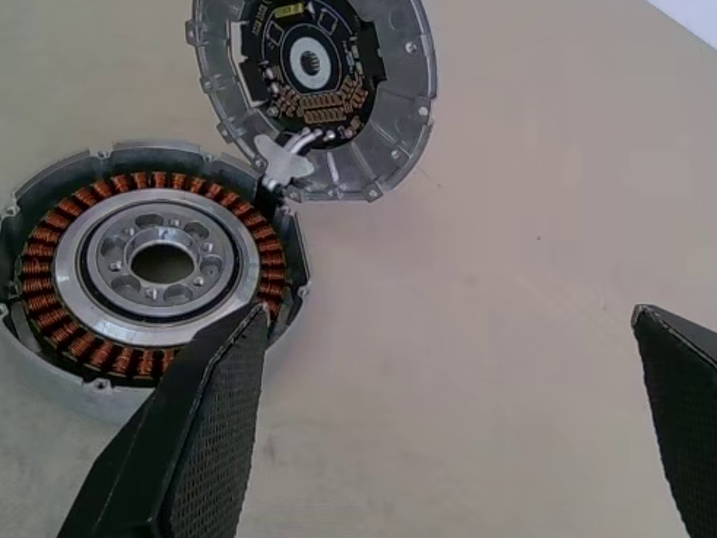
The photo places the spot at (x=86, y=212) at a depth of 18.5 cm.
The spot at (x=424, y=85) sits 16.6 cm from the camera.
From where the picture was taken, the spot at (x=415, y=347) is about 20.6 cm away.
The z-distance from the camera to the spot at (x=127, y=401) is 16.0 cm.
The 3D distance between the spot at (x=415, y=347) and the spot at (x=424, y=85) comes to 9.1 cm.
The photo places the spot at (x=9, y=414) at a depth of 16.5 cm.
Along the camera's viewing axis, the spot at (x=278, y=329) is 19.1 cm out.
The z-distance from the camera to the spot at (x=317, y=503) is 17.0 cm.
